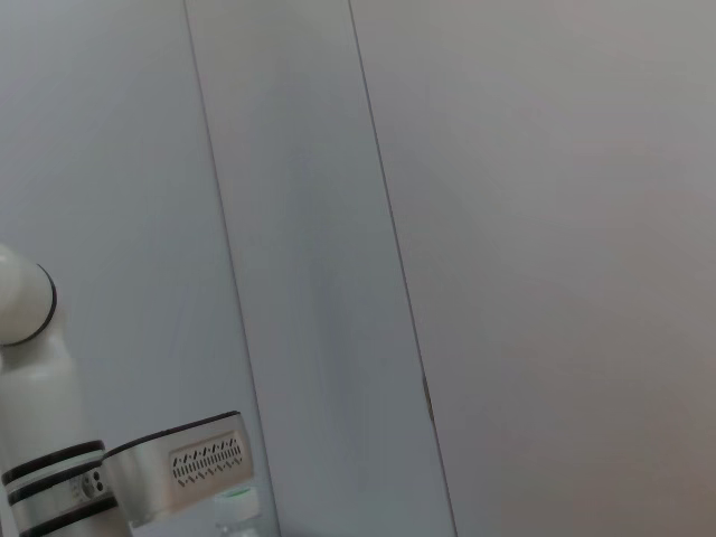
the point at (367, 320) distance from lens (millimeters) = 802
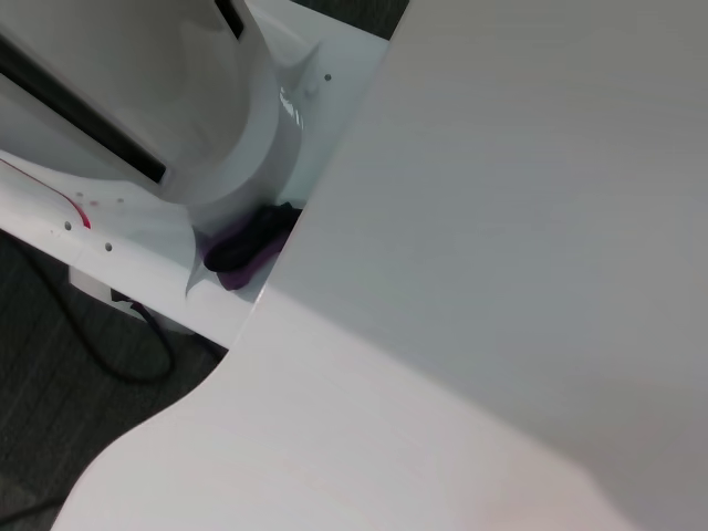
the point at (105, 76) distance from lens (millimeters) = 479
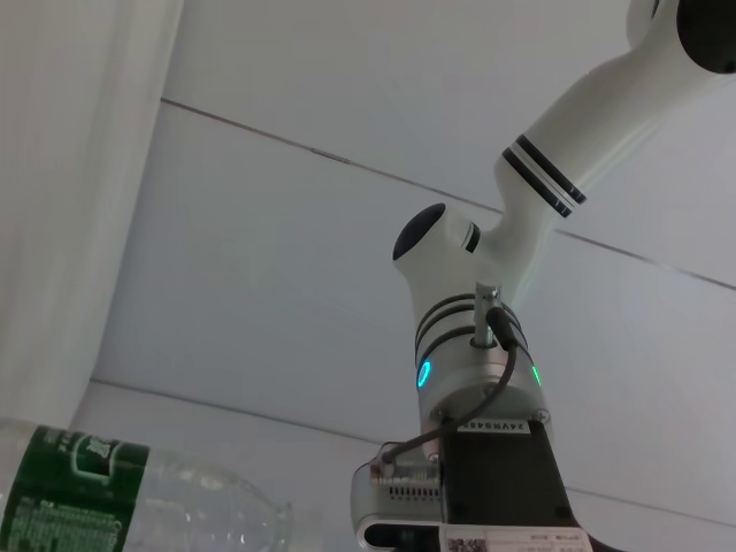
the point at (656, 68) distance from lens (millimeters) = 396
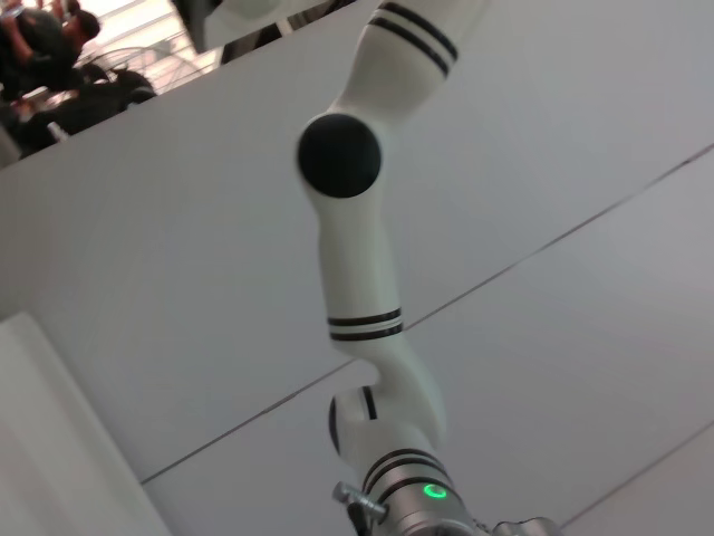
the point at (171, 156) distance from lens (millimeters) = 788
